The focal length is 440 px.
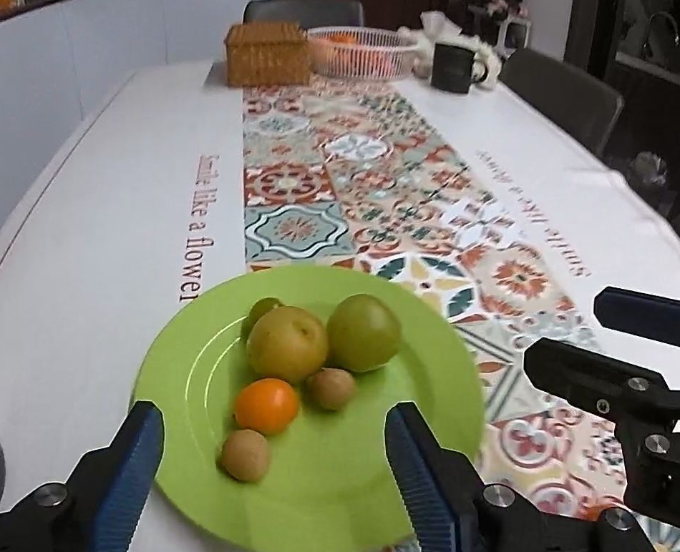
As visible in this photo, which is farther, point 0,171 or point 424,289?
point 0,171

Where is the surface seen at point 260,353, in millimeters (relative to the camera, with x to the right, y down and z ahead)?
(-46, 45, 250)

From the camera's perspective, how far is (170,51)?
158.3 cm

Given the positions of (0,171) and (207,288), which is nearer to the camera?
(207,288)

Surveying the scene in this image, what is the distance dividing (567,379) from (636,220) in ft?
1.734

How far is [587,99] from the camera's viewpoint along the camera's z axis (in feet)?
2.321

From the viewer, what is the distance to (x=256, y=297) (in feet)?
1.050

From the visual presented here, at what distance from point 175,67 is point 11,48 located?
0.682 m

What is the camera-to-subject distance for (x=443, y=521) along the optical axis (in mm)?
78

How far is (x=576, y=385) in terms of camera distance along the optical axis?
0.402 ft

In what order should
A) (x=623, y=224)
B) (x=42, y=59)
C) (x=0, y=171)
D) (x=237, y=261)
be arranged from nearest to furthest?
1. (x=237, y=261)
2. (x=623, y=224)
3. (x=0, y=171)
4. (x=42, y=59)

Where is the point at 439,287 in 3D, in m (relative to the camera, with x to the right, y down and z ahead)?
(0.085, 0.009, 0.368)

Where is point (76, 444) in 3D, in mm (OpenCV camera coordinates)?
(-166, 108, 229)

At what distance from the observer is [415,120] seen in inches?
26.53

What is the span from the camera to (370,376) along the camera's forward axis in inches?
11.32

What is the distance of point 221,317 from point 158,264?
0.109 metres

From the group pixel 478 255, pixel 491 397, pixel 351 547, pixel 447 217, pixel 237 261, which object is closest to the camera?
pixel 351 547

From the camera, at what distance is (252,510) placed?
0.202 m

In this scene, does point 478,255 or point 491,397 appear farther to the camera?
point 478,255

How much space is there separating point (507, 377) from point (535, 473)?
3.05 inches

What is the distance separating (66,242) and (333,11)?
3.652 ft

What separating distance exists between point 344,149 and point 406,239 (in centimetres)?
20.5

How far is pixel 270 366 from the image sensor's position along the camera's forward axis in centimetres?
25.0
